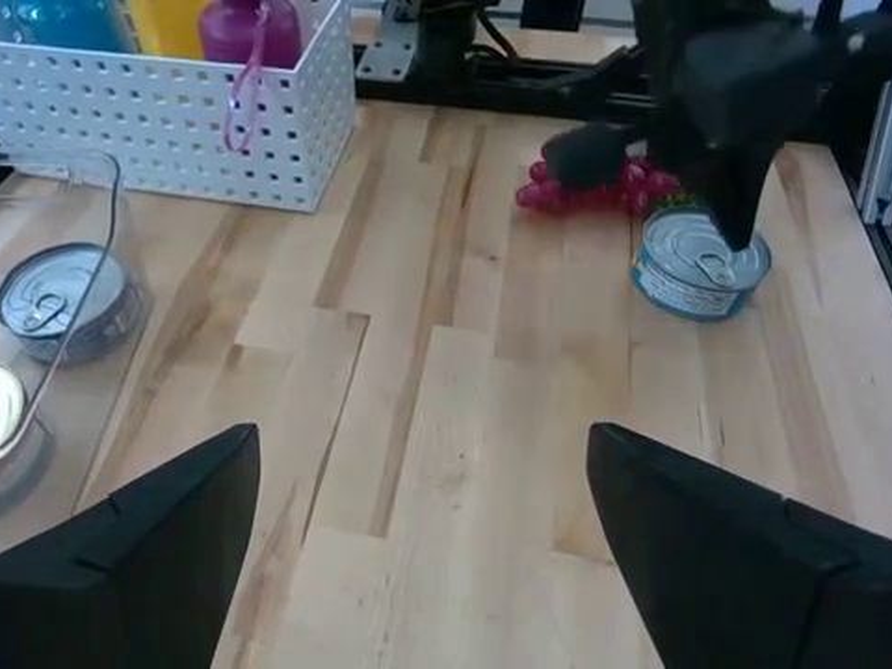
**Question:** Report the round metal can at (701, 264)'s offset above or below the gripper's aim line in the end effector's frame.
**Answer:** Move the gripper 3.6 cm down.

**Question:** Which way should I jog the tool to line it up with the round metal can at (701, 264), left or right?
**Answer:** From what I can see, right.

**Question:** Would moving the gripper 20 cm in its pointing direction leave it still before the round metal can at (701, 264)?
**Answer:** Yes

